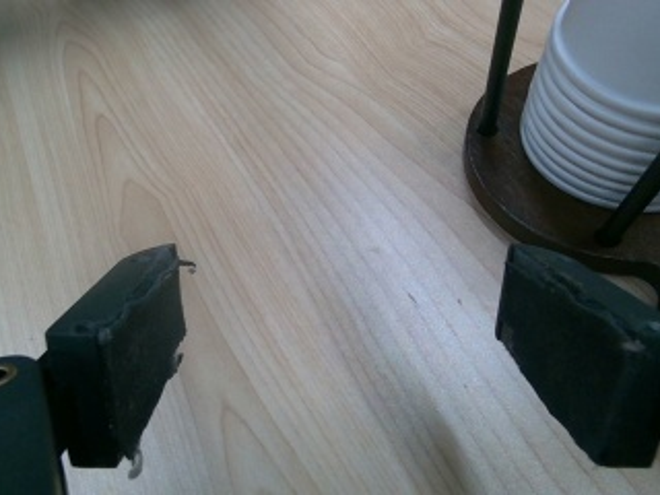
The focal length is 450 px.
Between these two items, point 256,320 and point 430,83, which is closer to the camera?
point 256,320

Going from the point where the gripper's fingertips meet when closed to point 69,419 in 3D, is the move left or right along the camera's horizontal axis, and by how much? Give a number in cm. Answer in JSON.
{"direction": "left", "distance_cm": 4.1}

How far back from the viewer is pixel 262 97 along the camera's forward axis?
240 mm

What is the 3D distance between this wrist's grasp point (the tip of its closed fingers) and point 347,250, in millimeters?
75

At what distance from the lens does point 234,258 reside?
191 mm

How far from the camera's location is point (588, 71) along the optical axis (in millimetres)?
141

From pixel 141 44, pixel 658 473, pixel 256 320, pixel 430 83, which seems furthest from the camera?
pixel 141 44

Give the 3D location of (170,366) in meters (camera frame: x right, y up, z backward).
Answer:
(-0.032, -0.024, -0.089)

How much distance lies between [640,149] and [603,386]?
104mm

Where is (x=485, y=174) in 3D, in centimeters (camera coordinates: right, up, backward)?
(6.3, 3.0, -18.5)

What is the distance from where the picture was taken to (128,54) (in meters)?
0.275

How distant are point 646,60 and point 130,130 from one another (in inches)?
8.90

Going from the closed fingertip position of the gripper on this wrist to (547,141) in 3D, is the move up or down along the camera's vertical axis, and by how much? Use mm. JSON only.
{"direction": "up", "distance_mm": 45}

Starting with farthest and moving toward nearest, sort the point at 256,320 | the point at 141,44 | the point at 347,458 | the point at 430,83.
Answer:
the point at 141,44
the point at 430,83
the point at 256,320
the point at 347,458

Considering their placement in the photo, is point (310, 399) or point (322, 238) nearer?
point (310, 399)

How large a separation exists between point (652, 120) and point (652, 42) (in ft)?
0.073

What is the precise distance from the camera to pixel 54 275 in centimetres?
19.7

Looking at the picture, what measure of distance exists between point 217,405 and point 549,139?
0.155 meters

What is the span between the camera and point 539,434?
146 mm

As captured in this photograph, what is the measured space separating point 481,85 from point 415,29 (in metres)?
0.057

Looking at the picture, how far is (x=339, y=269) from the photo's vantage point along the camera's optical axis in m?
0.183

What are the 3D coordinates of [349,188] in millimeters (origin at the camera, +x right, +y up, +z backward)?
(8, 26, -203)

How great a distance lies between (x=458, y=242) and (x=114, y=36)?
260 millimetres

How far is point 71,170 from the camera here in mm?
230

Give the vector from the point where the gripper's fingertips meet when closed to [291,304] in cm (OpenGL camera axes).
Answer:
(-1.8, -1.6, -6.5)

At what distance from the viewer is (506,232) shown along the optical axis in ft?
0.600

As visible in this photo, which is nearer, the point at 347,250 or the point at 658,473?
the point at 658,473
